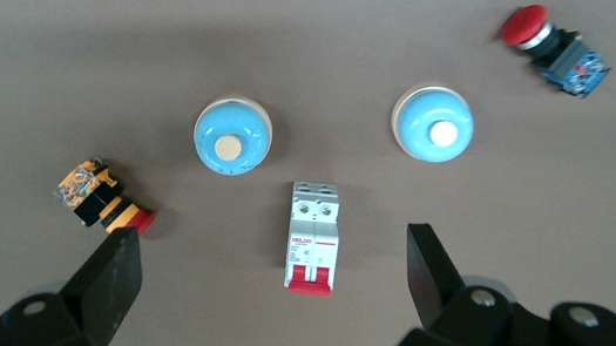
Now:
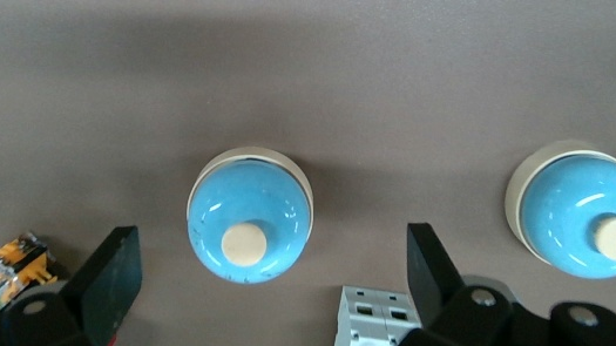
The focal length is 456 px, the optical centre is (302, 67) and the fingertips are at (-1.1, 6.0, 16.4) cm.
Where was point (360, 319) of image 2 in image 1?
[301, 193]
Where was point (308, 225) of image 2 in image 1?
[268, 140]
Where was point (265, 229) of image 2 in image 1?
[241, 140]
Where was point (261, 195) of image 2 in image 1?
[238, 122]
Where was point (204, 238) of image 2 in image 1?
[204, 147]
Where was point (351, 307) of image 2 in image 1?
[297, 189]
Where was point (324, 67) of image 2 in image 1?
[273, 45]
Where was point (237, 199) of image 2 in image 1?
[223, 124]
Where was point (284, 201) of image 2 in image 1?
[252, 125]
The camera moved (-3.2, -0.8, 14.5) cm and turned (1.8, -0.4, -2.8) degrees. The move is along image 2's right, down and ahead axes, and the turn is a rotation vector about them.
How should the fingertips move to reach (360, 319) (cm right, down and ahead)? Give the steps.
Same point in image 1: (301, 193)
Lens distortion: small
With the camera's turn undone = (301, 193) rotated by (-1.8, 0.4, 2.8) degrees = (298, 208)
Parallax in y = 208 - 319 = -111 px
Pixels from centre = 208 - 67 = 141 px
Depth = (focal length · move down - pixels from centre · move ahead) / parallax = (456 · (-0.8) - 141 · 14.5) / (-111) = (-364.8 - 2044.5) / (-111) = -2409.3 / (-111) = 21.7 cm
Right of the camera ≈ 2.8 cm
Down from the camera ≈ 12.2 cm
Offset = (right, down, depth) - fingertips = (2.8, 12.2, 21.7) - (-1.1, 6.0, 16.4) = (3.9, 6.2, 5.3) cm
Between the fingers? no
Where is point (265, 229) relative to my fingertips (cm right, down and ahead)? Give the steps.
Same point in image 1: (241, 140)
Lens distortion: small
With the camera's turn undone = (241, 140) rotated by (-1.8, 0.4, 2.8) degrees = (240, 152)
Parallax in y = 152 - 229 = -77 px
Pixels from centre = 152 - 67 = 85 px
Depth = (focal length · move down - pixels from centre · move ahead) / parallax = (456 · (-0.8) - 85 · 14.5) / (-77) = (-364.8 - 1232.5) / (-77) = -1597.3 / (-77) = 20.7 cm
Right of the camera = (x - centre x) · depth / focal length = (265 - 302) · 20.7 / 456 = -1.7 cm
Down from the camera = (y - centre y) · depth / focal length = (229 - 67) · 20.7 / 456 = 7.4 cm
Offset = (right, down, depth) - fingertips = (-1.7, 7.4, 20.7) - (-1.1, 6.0, 16.4) = (-0.6, 1.4, 4.3) cm
Between the fingers? no
